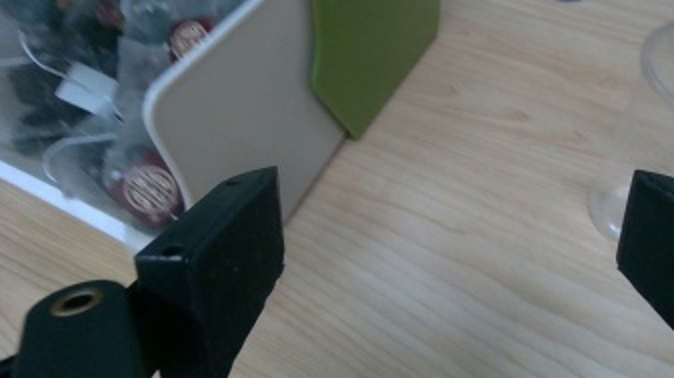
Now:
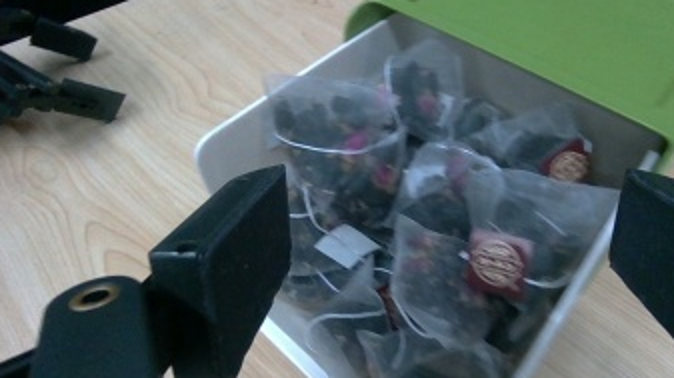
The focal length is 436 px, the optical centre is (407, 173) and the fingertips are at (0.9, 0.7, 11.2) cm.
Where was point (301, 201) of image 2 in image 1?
[21, 46]
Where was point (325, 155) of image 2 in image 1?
out of view
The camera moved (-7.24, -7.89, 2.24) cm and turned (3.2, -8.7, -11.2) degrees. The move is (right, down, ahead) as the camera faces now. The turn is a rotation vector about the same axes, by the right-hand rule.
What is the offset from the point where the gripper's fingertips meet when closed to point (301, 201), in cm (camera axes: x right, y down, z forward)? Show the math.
Match in image 1: (21, 46)
Lens distortion: small
Corrected for the turn = (21, 46) rotated by (-3.2, 8.7, 11.2) degrees = (155, 26)
Parallax in y = 26 - 201 = -175 px
Pixels from centre = 26 - 173 = -147 px
Depth = (focal length * move down - pixels from centre * move ahead) / parallax = (436 * (-7.89) - (-147) * 2.24) / (-175) = (-3440.04 - (-329.28)) / (-175) = -3110.76 / (-175) = 17.8 cm
Right of the camera = (x - centre x) * depth / focal length = (301 - 407) * 17.8 / 436 = -4.3 cm
Down from the camera = (y - centre y) * depth / focal length = (201 - 173) * 17.8 / 436 = 1.1 cm
Offset = (right, down, depth) - fingertips = (-4.3, 1.1, 17.8) - (0.9, 0.7, 11.2) = (-5.2, 0.4, 6.6) cm
Is that point where the fingertips would close? no
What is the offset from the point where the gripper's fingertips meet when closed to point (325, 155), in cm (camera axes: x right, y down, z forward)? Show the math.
Match in image 1: out of view, so can't triangulate
Depth ~ 17.0 cm
Right of the camera = (x - centre x) * depth / focal length = (325 - 407) * 17.0 / 436 = -3.2 cm
Down from the camera = (y - centre y) * depth / focal length = (155 - 173) * 17.0 / 436 = -0.7 cm
Offset = (right, down, depth) - fingertips = (-3.2, -0.7, 17.0) - (0.9, 0.7, 11.2) = (-4.1, -1.4, 5.8) cm
Is that point where the fingertips would close? no
